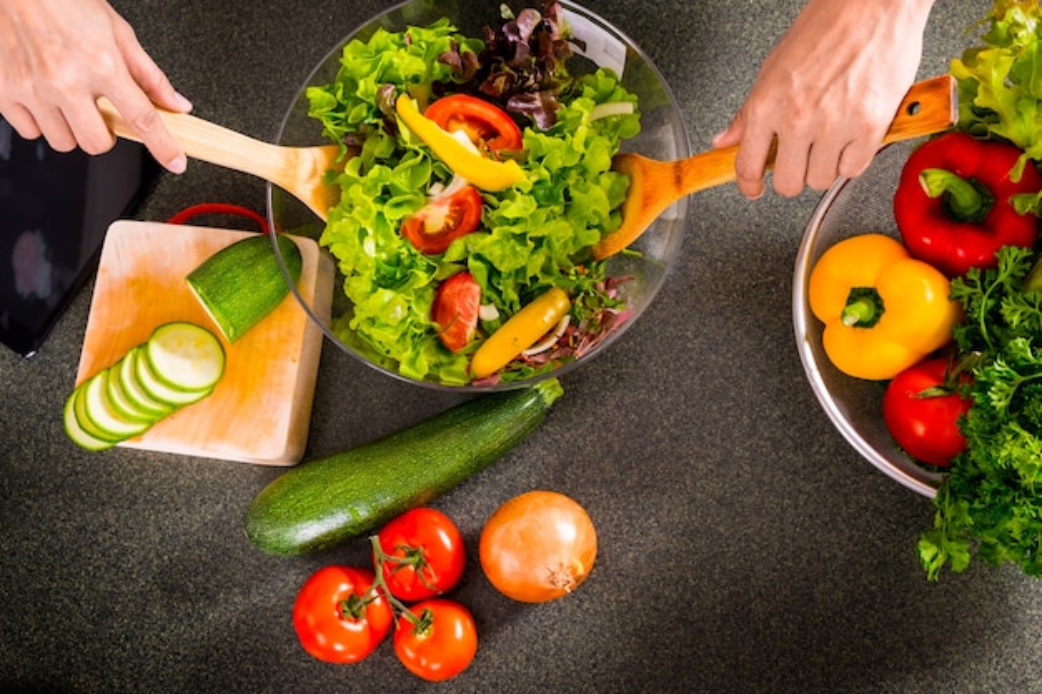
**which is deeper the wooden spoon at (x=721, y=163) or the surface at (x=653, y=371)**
The surface at (x=653, y=371).

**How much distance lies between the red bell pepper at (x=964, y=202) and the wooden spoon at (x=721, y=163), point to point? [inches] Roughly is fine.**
Approx. 6 inches.

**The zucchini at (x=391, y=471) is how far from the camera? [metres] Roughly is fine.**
Approx. 1.07 metres.

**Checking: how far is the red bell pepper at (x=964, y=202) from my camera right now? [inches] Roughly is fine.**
Approx. 37 inches.

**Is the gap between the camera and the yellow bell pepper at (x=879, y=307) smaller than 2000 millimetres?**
Yes.

